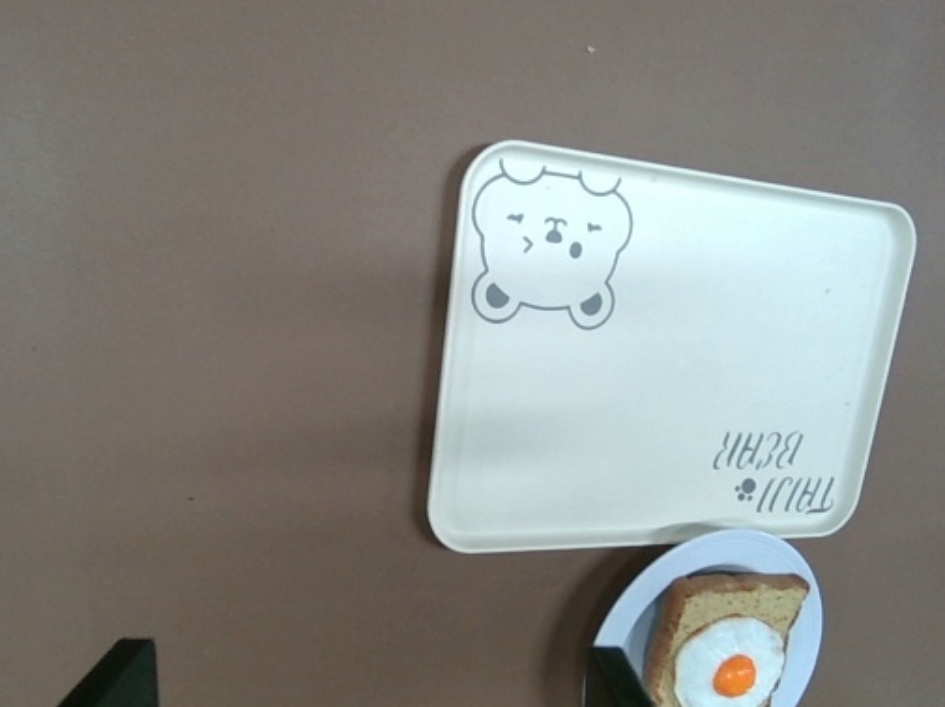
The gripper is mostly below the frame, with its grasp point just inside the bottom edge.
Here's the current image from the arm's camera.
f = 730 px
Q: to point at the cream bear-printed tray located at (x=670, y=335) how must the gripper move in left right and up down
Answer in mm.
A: right: 189 millimeters / up: 83 millimeters
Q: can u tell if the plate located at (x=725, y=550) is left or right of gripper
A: right
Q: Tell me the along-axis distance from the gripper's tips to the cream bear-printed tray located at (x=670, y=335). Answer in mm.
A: 358 millimeters
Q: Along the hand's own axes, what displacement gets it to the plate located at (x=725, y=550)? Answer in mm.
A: right: 237 millimeters / down: 75 millimeters / forward: 366 millimeters
